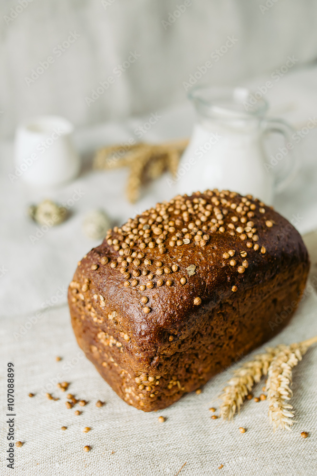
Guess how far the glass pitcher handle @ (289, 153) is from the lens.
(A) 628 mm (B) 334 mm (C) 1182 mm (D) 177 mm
A
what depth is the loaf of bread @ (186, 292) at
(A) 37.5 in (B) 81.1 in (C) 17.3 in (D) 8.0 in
C
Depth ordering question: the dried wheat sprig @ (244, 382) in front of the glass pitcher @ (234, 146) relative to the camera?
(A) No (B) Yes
B
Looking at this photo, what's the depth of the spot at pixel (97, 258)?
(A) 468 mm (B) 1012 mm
A
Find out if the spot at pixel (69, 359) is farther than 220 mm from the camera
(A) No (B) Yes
B
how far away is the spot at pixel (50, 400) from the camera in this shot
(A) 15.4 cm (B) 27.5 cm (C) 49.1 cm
C
